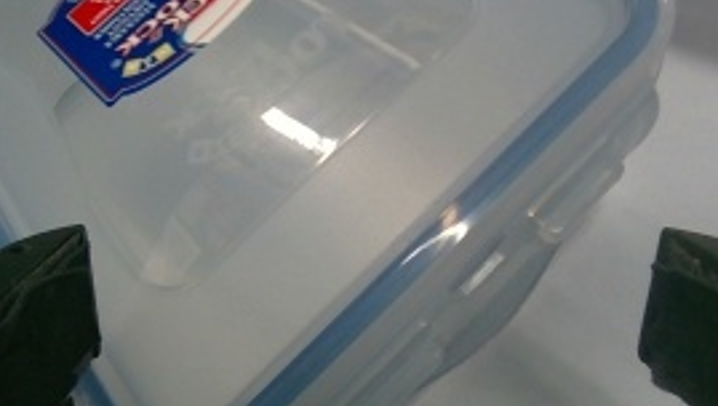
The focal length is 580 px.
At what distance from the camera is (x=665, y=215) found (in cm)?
15.2

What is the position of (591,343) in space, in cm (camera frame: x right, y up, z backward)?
(5.5, -3.3, -14.1)

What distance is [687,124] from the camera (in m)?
0.162

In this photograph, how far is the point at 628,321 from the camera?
14.2cm

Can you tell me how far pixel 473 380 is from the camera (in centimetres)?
14.3

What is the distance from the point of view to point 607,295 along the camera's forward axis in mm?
146

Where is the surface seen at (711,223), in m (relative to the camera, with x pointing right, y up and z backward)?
(0.086, -0.005, -0.148)

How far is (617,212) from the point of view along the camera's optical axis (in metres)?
0.155

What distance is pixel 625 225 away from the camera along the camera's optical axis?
15.3 cm

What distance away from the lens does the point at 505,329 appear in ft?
0.483

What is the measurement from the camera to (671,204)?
0.153 m

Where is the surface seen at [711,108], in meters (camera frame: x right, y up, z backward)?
(0.094, 0.025, -0.163)

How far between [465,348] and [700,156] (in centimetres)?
8.0
